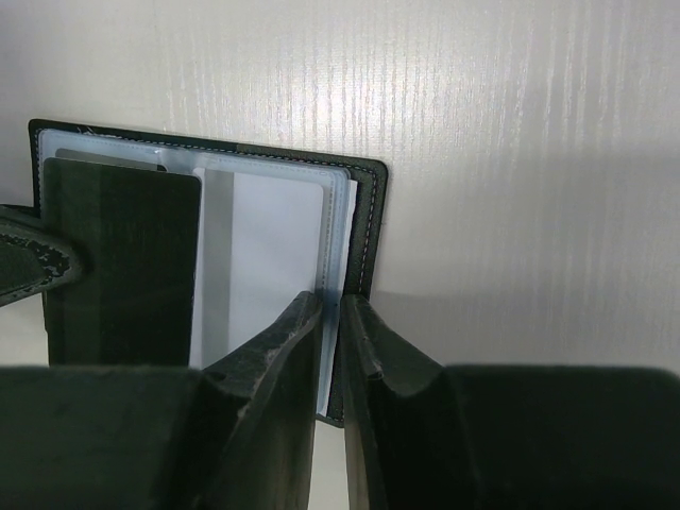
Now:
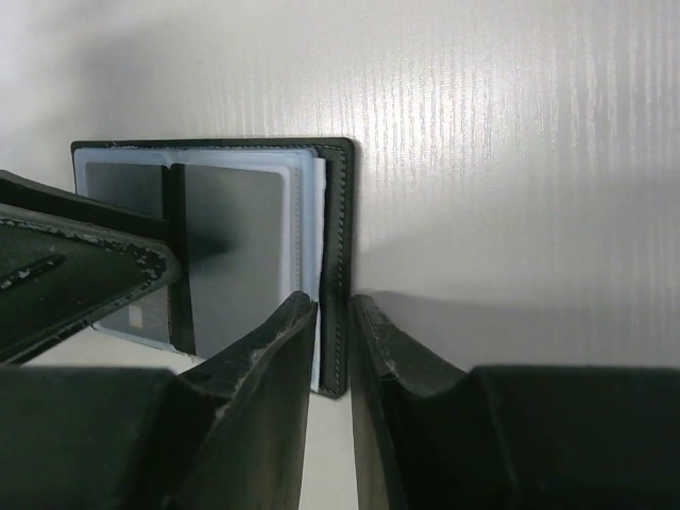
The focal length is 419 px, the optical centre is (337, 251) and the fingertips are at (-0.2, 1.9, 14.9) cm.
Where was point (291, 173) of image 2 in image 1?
[325, 192]
